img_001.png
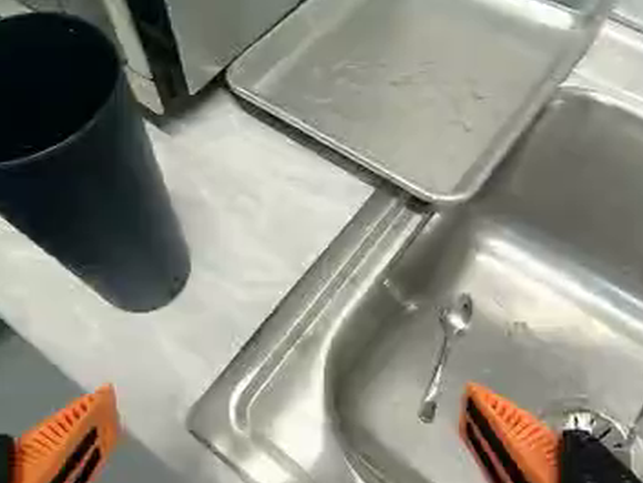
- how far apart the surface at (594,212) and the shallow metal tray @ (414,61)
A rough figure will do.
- Around 10 inches, point to point.
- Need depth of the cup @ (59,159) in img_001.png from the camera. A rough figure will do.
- It's about 6 inches away.
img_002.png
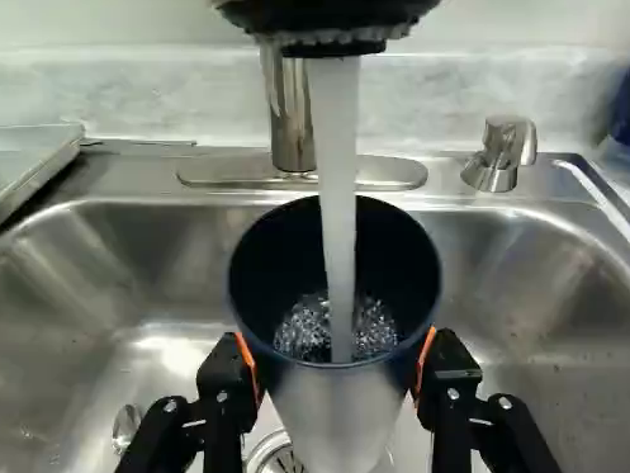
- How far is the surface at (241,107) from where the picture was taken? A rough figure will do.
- 15 inches from the camera.
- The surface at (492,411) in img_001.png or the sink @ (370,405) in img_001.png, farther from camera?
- The sink @ (370,405) in img_001.png is the more distant one.
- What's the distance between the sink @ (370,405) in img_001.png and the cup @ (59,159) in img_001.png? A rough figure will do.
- roughly 16 inches
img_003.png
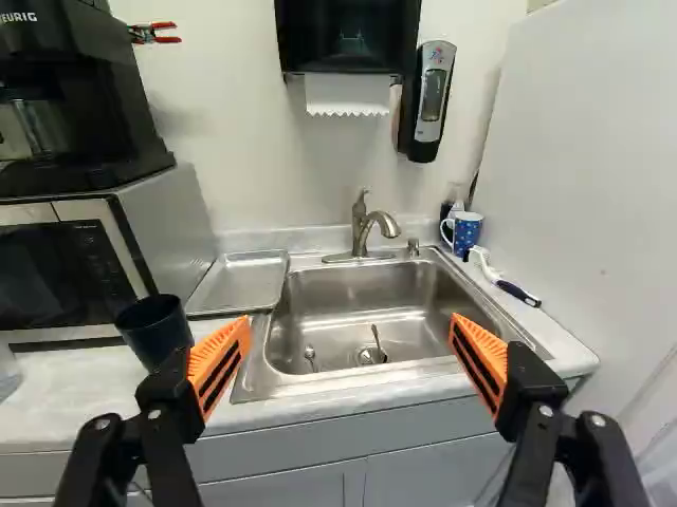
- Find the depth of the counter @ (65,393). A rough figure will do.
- It's about 18 inches away.
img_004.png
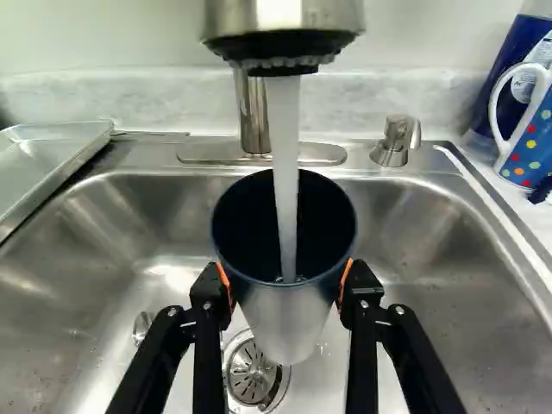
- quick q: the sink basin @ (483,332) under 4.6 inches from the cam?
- no
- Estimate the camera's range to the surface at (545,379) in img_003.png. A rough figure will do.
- I'd estimate 4 inches.
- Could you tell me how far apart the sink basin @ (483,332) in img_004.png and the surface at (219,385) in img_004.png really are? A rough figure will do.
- Around 11 inches, point to point.
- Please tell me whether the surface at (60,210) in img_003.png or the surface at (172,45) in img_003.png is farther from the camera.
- The farther one is the surface at (172,45) in img_003.png.
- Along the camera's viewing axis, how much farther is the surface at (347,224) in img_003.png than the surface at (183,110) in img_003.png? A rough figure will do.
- Around 9 inches, I think.
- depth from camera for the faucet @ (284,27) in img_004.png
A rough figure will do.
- It's roughly 2 inches from the lens.
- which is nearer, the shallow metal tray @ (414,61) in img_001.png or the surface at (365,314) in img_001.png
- Looks like the surface at (365,314) in img_001.png.
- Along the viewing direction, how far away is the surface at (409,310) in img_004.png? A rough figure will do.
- The depth is 5 inches.
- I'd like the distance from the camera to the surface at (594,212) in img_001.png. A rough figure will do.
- 20 inches.
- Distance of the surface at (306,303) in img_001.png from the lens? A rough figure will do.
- 12 inches.
